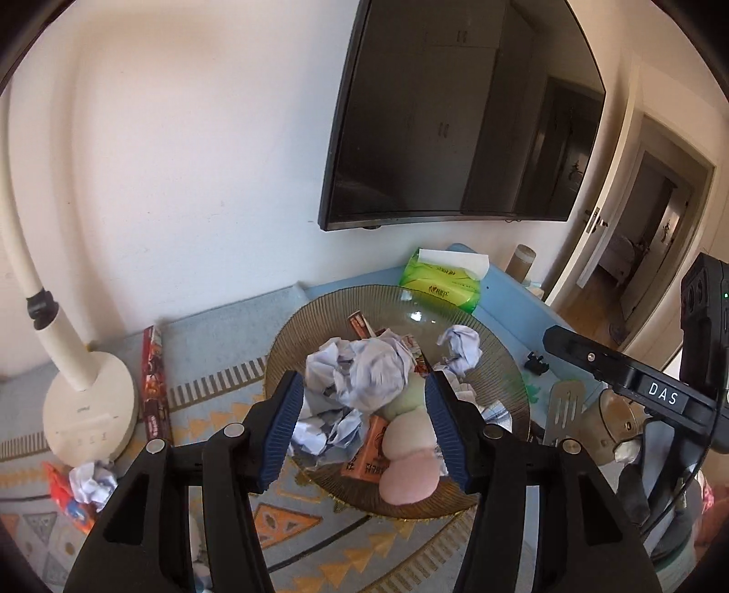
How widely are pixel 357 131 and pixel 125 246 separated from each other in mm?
270

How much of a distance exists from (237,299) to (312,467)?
0.878 ft

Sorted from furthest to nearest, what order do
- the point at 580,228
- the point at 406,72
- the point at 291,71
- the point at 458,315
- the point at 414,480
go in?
the point at 580,228
the point at 458,315
the point at 291,71
the point at 406,72
the point at 414,480

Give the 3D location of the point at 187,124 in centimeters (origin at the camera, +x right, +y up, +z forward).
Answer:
(-16.9, 17.6, 19.2)

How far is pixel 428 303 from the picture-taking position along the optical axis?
35.0 cm

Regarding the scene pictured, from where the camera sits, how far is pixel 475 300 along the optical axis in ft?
1.362

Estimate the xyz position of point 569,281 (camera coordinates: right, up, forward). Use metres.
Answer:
(1.362, 0.155, 1.464)

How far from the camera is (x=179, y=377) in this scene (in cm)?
26.6

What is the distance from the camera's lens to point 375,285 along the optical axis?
342 millimetres

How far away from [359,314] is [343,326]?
2.5 centimetres

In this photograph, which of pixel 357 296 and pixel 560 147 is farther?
pixel 560 147

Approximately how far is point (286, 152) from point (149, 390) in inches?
11.93

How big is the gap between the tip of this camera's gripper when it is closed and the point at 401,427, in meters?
0.092

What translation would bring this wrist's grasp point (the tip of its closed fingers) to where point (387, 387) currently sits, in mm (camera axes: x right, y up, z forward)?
(20, -30, 81)

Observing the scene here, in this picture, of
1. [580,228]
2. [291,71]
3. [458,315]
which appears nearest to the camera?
[291,71]

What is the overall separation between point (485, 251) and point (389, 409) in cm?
64.7

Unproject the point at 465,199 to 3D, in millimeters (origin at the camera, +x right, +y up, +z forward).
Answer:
(146, 147, 352)

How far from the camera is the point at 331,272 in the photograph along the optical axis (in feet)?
1.451

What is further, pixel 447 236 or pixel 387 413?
pixel 447 236

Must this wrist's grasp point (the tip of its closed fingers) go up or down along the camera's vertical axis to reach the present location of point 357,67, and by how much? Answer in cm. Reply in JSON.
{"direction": "up", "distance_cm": 22.5}

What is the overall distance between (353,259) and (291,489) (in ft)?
1.136

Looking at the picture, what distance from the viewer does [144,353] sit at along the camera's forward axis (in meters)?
0.253

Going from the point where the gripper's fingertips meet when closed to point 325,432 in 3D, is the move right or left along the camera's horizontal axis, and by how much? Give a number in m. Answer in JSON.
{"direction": "left", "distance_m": 0.024}

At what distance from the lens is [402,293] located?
1.149 feet

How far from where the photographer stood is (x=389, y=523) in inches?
7.86

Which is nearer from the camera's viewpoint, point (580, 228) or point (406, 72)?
point (406, 72)

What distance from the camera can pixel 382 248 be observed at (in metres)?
0.477
